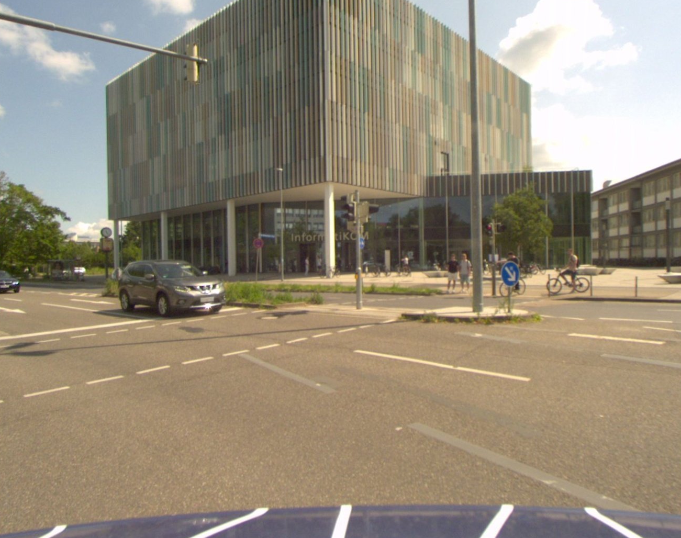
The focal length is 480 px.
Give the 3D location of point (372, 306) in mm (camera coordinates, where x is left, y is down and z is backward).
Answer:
(-1144, 1333, -16959)

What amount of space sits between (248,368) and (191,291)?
671 centimetres

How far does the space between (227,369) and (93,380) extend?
197cm

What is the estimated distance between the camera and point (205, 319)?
13908 millimetres

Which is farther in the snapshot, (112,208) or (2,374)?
(112,208)

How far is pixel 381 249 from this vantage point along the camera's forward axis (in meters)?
51.4

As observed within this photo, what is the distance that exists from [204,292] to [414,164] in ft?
126

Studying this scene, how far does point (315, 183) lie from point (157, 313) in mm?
27042

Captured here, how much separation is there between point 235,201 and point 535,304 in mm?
38396

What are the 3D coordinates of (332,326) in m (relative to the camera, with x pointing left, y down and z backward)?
(0.20, 1.39, -11.52)

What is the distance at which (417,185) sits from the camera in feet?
162

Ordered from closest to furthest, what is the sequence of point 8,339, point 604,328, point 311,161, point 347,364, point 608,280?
point 347,364 → point 604,328 → point 8,339 → point 608,280 → point 311,161

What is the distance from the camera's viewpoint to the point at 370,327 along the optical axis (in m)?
11.3

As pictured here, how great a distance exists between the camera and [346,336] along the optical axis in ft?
32.9

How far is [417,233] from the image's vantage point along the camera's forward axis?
50.8 meters

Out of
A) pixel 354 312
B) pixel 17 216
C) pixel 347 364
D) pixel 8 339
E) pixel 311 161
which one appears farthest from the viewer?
pixel 17 216

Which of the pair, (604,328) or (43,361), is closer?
(43,361)

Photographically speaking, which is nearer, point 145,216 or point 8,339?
point 8,339

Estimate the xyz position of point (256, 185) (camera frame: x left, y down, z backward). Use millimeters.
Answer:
(8281, -8249, -46892)

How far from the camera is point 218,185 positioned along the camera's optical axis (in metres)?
51.2

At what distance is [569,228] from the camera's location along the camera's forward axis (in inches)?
1899

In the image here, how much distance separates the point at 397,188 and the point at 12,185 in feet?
197

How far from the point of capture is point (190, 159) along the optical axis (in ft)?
180
